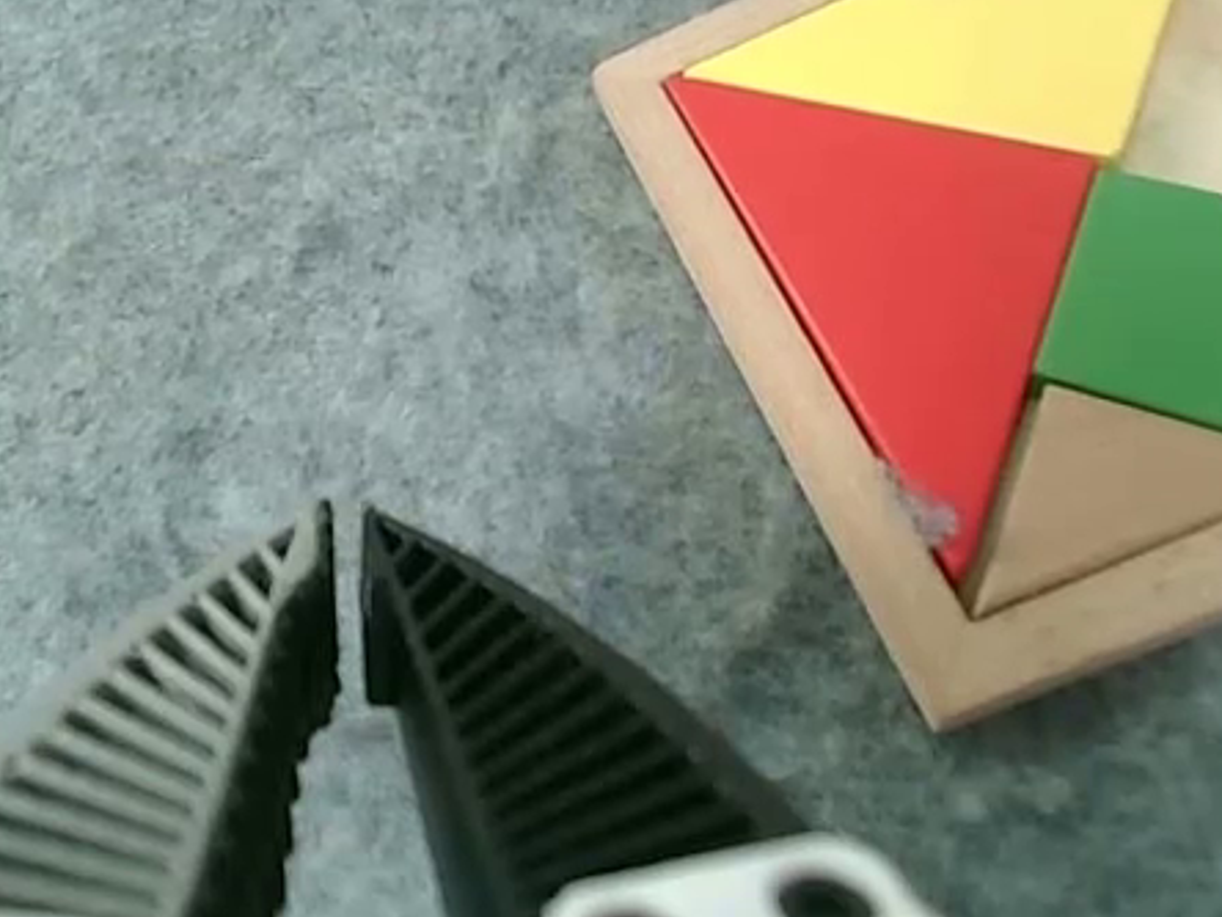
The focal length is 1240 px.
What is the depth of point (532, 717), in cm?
9.7
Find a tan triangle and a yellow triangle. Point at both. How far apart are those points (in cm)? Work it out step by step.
Tan triangle: at (1116, 477), depth ≈ 16.0 cm
Yellow triangle: at (1016, 34), depth ≈ 19.6 cm
Offset across the image ≈ 6.5 cm
Depth offset = 19.6 − 16.0 = 3.6 cm
Straight-line distance = √(offset across the image² + depth offset²) = √(6.5² + 3.6²) = 7.4 cm
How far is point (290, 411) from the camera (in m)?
0.214
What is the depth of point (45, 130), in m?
0.266
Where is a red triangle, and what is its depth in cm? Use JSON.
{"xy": [915, 240], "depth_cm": 18.3}
